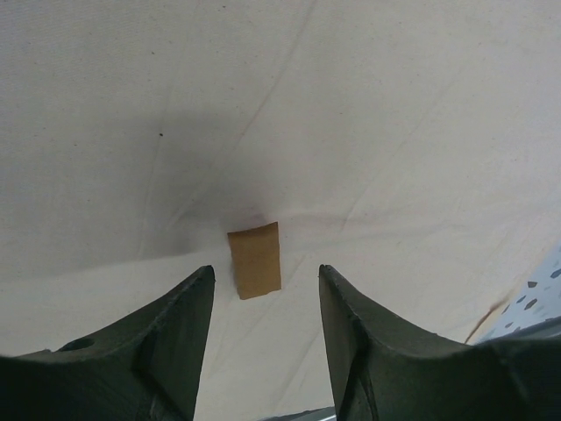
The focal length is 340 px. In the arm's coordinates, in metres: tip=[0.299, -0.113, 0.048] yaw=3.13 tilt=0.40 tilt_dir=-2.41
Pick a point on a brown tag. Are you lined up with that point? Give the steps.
Brown tag: pixel (255, 260)
Going straight down, the gripper lands at: (252, 233)
Offset right in the picture ≈ 0.001 m
Offset up in the picture ≈ -0.019 m
Picture right, in the arm's axes = (cos(yaw), sin(yaw)) = (cos(3.13), sin(3.13)) = (-1.000, 0.012)
Picture up, in the arm's axes = (-sin(yaw), cos(yaw)) = (-0.012, -1.000)
Move = offset right * picture right + offset up * picture up = 0.001 * (-1.000, 0.012) + (-0.019) * (-0.012, -1.000) = (-0.001, 0.019) m
Goal = tip + move = (0.299, -0.113) + (-0.001, 0.019) = (0.298, -0.094) m
Length of the move = sqrt((-0.001)^2 + 0.019^2) = 0.019 m
Lined up (within 0.02 m)? 0.019 < 0.02, so yes
